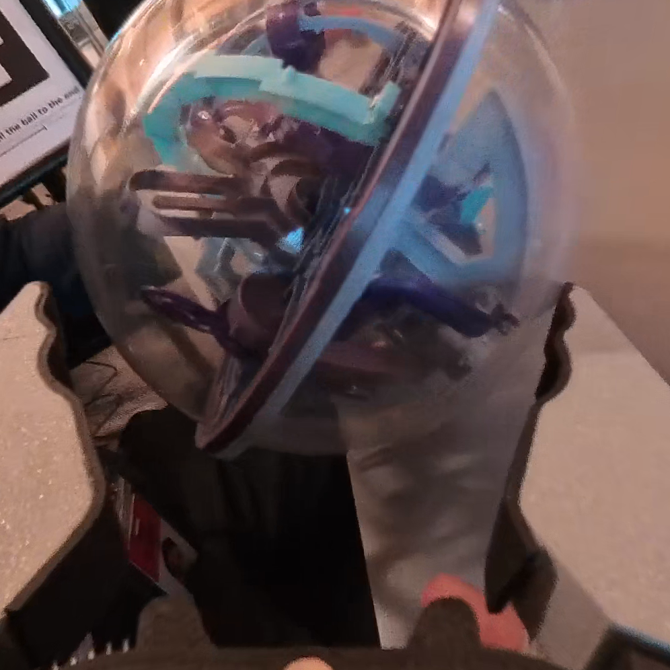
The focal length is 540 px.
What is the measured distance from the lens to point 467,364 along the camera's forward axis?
12.0 centimetres

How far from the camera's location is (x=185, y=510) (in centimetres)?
44.1

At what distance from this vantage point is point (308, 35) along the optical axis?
0.114 metres

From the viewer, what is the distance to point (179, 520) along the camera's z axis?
435 mm

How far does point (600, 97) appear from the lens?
322 mm

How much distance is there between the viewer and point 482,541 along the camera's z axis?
166 mm

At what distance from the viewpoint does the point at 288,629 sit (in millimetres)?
374

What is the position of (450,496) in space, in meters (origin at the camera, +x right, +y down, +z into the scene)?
(0.037, 0.053, 0.181)

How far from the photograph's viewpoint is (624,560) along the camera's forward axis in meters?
0.069

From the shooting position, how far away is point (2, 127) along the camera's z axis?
0.616 m
